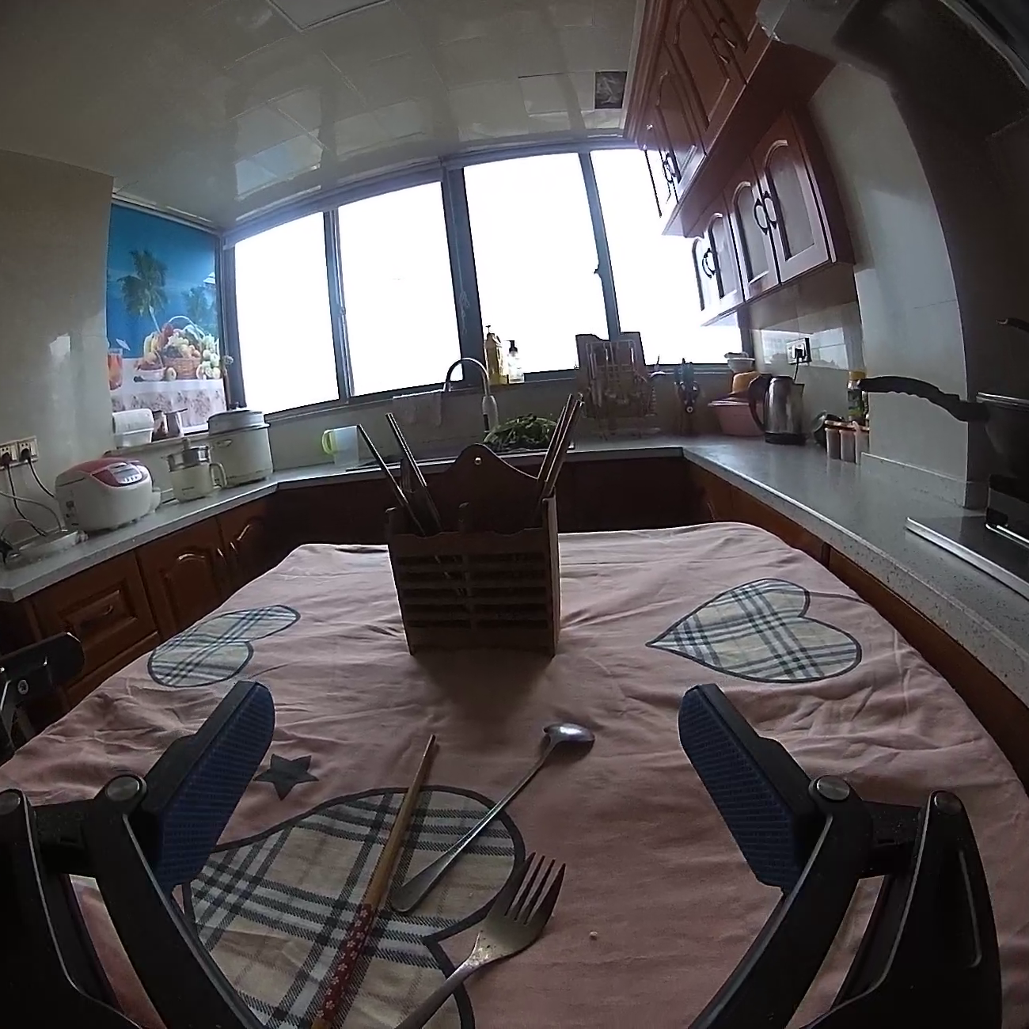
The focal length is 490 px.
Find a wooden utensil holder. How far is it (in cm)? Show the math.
Pixel: (469, 591)
Opposite edges: (397, 587), (558, 575)
Size in pixels = sqrt((558 - 397)^2 + (587 - 575)^2) = 161 px
True size: about 14.5 cm
Depth = focal length * true size / size in pixels = 490 * 14.5 / 161 = 44.1 cm
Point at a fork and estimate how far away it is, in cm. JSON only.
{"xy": [518, 916], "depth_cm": 17.6}
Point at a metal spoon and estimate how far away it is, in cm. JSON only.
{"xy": [412, 891], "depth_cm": 19.5}
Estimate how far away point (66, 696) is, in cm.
77.2
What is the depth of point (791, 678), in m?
0.306
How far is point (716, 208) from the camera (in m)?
1.233
